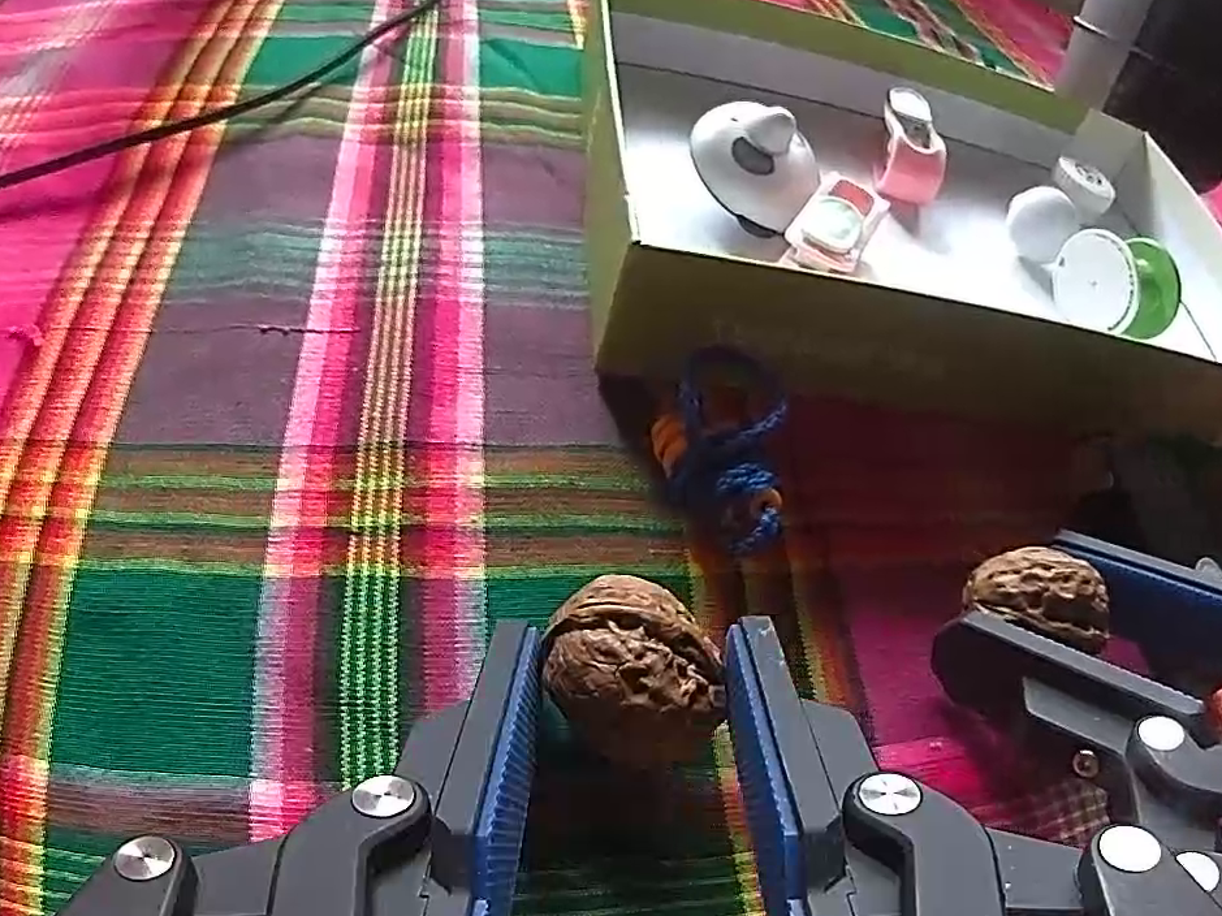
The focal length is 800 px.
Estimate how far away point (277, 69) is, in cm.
21.8
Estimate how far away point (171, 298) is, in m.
0.16
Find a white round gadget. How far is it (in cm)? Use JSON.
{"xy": [758, 167], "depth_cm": 19.8}
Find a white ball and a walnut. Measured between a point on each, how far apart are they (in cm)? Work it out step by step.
White ball: at (1039, 214), depth ≈ 22.7 cm
Walnut: at (634, 672), depth ≈ 10.6 cm
Gap across the image ≈ 16.7 cm
Depth gap = 22.7 − 10.6 = 12.1 cm
Distance = √(gap across the image² + depth gap²) = √(16.7² + 12.1²) = 20.6 cm
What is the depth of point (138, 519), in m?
0.12
